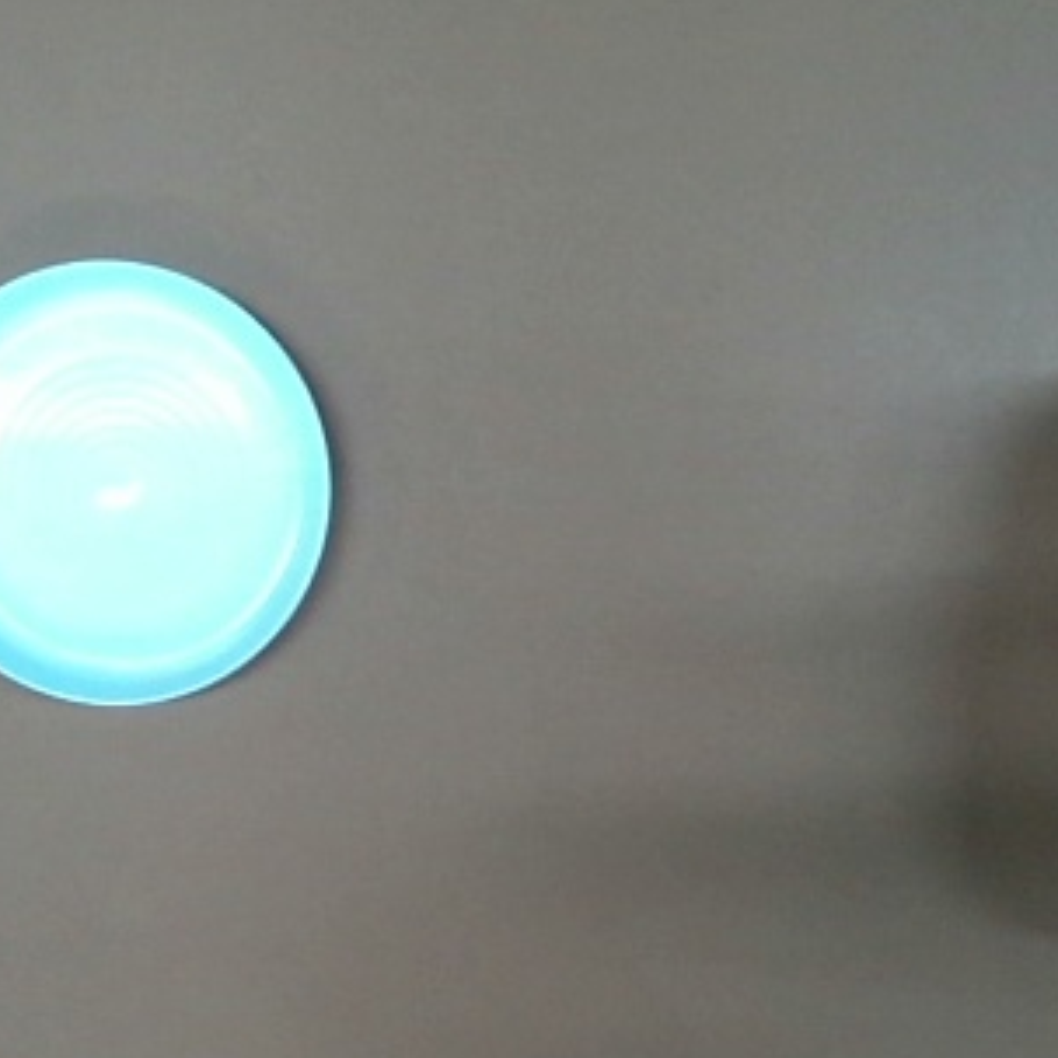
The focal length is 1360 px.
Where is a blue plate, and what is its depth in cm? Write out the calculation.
Location: (109, 469)
Opposite edges: (111, 263), (111, 703)
Span in pixels = 703 − 263 = 440 px
Physical span ≈ 18.3 cm
Depth = focal length × physical span / span in pixels = 1360 × 18.3 / 440 = 56.6 cm
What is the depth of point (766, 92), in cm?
55.8
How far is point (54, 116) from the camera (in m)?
0.558
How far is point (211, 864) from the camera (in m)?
0.613
